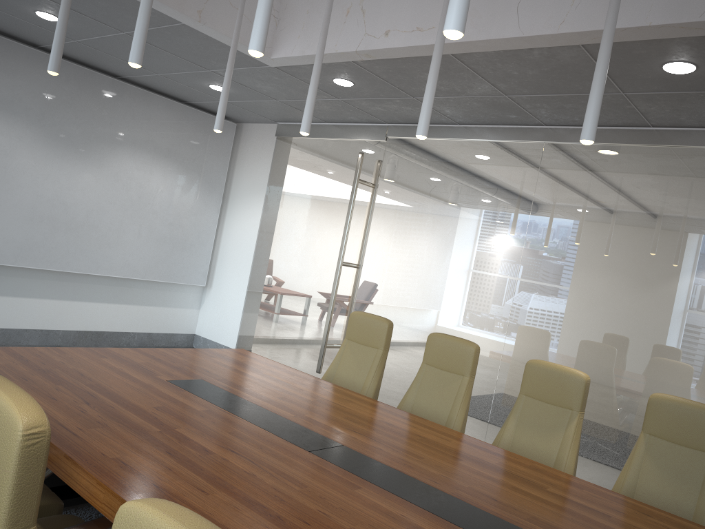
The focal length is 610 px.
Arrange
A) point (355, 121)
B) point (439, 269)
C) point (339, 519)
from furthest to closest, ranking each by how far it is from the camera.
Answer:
point (355, 121) → point (439, 269) → point (339, 519)

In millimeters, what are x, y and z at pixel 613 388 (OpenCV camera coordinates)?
(2338, 1115, 5477)

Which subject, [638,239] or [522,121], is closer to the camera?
[638,239]

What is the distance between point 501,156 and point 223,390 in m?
4.07

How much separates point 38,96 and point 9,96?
303 mm

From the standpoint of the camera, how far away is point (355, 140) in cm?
774

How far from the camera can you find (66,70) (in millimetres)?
7153

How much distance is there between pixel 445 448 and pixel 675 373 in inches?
111

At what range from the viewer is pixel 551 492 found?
301 centimetres

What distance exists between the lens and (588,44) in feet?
13.1

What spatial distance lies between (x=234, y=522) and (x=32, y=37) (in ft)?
21.1

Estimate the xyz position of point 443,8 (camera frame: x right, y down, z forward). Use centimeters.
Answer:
(55, -153, 365)

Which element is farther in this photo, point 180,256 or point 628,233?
point 180,256

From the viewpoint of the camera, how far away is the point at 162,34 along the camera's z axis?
5.58 m

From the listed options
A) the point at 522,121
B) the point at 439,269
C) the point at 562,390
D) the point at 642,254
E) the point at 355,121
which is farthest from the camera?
the point at 355,121

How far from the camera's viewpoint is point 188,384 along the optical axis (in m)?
3.70

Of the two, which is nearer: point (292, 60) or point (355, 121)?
point (292, 60)

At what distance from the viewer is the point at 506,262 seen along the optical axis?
247 inches

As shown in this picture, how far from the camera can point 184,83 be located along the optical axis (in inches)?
290

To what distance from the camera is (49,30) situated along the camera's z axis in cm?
621

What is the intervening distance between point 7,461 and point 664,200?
547 centimetres

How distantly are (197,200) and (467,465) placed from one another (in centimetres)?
660

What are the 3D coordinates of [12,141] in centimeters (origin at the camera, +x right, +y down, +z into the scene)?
(-381, -138, 684)
